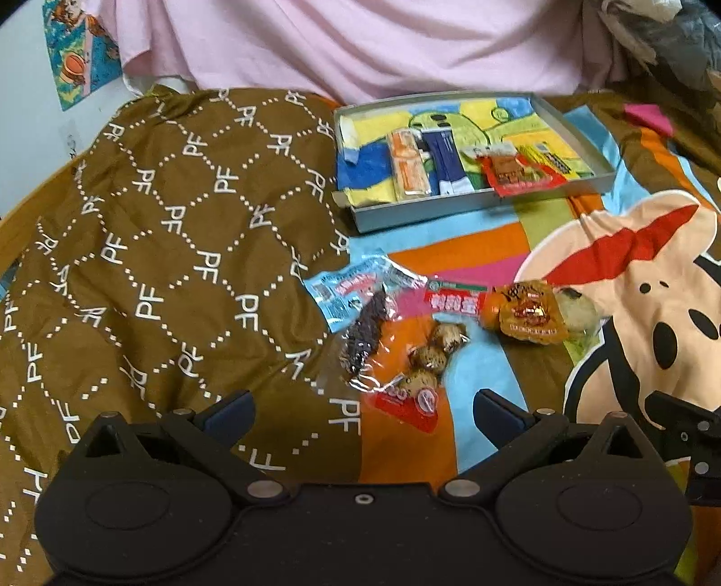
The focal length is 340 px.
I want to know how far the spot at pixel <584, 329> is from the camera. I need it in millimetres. It's about 263 mm away.
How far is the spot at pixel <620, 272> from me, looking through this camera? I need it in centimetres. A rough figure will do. The depth is 30 cm.
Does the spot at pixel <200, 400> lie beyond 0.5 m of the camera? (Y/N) N
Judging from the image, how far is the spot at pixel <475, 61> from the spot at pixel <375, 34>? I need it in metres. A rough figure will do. Roughly 0.18 m in a straight line.
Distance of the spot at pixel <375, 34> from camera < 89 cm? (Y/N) Y
